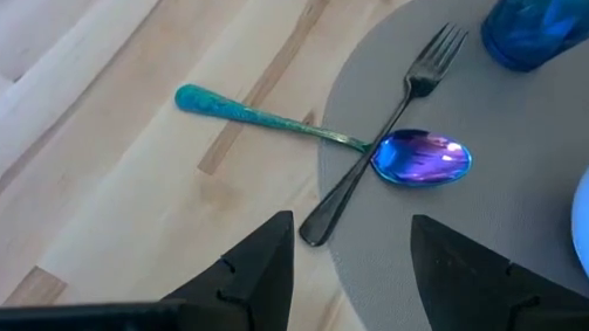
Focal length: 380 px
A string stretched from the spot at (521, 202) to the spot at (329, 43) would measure 18.9 centimetres.
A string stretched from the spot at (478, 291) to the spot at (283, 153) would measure 20.4 centimetres.
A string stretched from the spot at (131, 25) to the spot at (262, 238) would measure 25.4 centimetres.
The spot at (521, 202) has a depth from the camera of 26.9 centimetres.
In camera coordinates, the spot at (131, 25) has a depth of 28.3 centimetres.
